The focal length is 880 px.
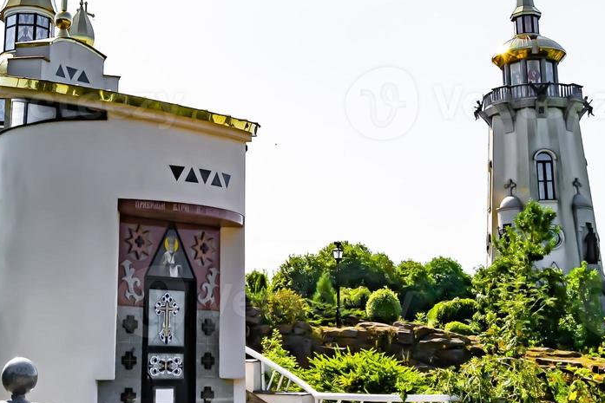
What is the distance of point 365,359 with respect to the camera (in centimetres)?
1455

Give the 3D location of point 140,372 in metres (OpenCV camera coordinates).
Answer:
(-2.02, 2.11, 10.92)

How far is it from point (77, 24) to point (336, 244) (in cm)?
1108

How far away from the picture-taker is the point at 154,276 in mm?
11212

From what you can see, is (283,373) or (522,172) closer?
(283,373)

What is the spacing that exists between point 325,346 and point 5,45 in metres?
13.7

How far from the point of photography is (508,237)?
68.9 feet

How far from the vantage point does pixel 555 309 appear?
27756 millimetres

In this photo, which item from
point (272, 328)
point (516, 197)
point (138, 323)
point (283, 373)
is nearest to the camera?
point (138, 323)

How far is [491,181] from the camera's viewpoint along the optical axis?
147 ft

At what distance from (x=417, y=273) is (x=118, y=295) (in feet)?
125

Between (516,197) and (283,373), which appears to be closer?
(283,373)

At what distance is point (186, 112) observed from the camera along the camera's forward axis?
37.5ft

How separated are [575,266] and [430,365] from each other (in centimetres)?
2232

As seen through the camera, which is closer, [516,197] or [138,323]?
[138,323]

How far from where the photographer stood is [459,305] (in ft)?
109

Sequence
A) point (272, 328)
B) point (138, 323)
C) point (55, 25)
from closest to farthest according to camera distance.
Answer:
point (138, 323) < point (272, 328) < point (55, 25)

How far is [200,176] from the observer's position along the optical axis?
458 inches

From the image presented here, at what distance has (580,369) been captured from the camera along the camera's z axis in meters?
17.5

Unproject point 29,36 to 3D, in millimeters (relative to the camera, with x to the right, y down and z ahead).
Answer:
(-8406, -5062, 26100)

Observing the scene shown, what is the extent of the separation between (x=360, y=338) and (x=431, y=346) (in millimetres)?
1659

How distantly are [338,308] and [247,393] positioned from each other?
12407mm

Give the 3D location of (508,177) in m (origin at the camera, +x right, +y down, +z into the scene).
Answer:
(9.77, -1.23, 43.39)
